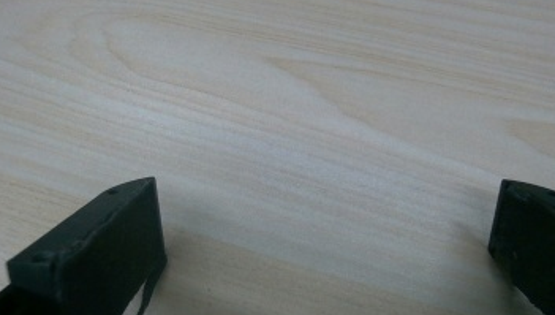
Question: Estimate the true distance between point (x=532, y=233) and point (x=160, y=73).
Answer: Approx. 12 cm.

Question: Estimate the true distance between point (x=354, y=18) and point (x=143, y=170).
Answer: Approx. 10 cm.

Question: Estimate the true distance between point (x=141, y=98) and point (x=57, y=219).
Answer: Approx. 5 cm.

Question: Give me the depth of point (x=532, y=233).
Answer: Approx. 7 cm.

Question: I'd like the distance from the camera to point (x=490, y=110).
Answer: Approx. 12 cm.

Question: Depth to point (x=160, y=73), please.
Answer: Approx. 13 cm.

